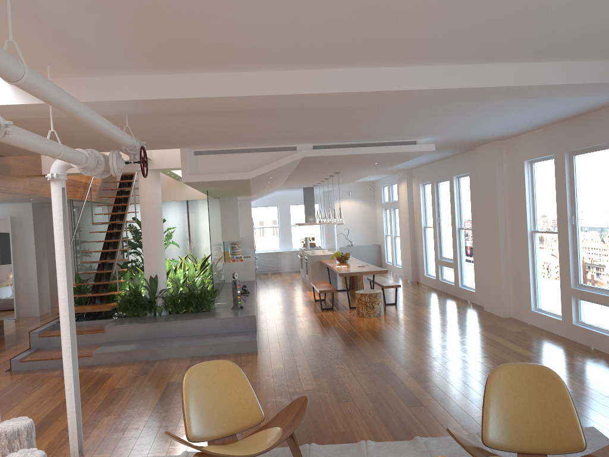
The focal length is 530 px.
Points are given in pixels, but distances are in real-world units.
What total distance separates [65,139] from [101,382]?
2.72 meters

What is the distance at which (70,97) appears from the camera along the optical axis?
9.26 ft

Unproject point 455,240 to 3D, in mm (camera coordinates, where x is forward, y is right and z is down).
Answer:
(10180, 2922, 235)

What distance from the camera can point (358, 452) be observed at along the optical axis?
381cm

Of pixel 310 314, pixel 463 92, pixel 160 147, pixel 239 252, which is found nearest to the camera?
pixel 463 92

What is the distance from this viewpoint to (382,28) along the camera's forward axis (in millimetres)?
3081

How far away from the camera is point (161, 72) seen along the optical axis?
372cm

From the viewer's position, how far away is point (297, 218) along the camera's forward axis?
1712 cm

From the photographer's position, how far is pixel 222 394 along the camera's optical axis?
144 inches

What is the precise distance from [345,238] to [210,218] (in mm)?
8046

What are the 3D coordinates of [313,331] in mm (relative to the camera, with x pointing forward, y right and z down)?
(7952, 130, 1547)

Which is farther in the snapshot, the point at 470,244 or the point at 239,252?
the point at 239,252

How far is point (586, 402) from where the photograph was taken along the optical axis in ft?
14.8

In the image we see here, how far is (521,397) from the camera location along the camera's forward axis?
3.19 metres

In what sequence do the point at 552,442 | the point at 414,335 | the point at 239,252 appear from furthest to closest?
the point at 239,252 > the point at 414,335 > the point at 552,442

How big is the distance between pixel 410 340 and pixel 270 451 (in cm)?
353

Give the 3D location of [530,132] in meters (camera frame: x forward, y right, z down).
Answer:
(7.25, 3.10, -1.31)

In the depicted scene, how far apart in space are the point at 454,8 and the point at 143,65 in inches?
79.2

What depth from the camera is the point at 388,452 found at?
378 centimetres

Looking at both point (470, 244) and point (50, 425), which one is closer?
point (50, 425)

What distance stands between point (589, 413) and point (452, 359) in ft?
6.10

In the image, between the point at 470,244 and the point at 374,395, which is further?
the point at 470,244

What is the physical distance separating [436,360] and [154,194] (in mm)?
4704
